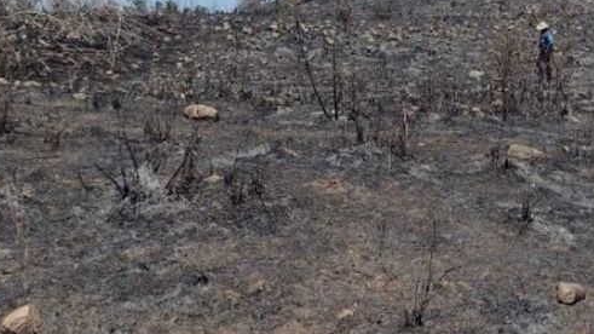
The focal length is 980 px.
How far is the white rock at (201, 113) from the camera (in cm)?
769.1
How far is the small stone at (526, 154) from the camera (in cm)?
652.3
